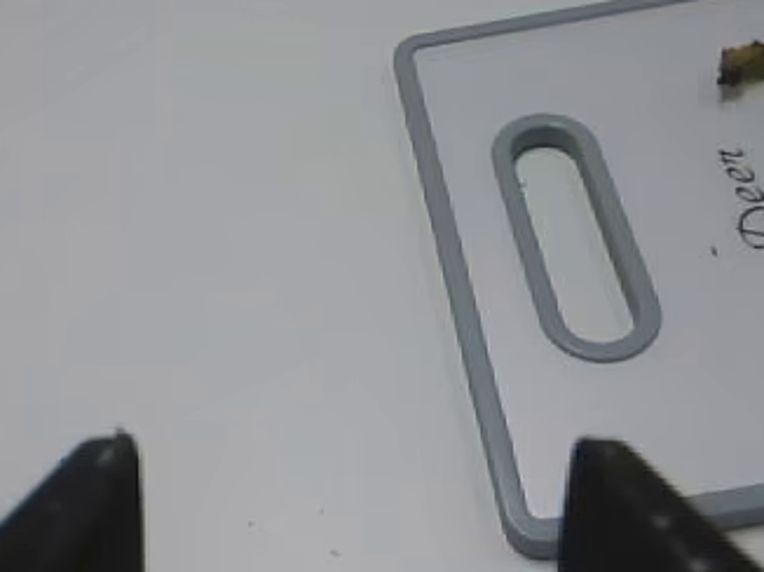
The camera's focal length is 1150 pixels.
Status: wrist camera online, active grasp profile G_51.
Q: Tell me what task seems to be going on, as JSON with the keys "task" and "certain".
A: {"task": "possibly reaching for a board with a handle slot or something on it", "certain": false}
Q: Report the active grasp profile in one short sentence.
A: The active grasp profile is G_51.
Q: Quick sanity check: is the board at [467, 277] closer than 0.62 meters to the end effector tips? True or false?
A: true
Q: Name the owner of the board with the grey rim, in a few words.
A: Can't tell from the photo.
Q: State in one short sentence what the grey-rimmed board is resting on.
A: The grey-rimmed board is resting on a white surface.
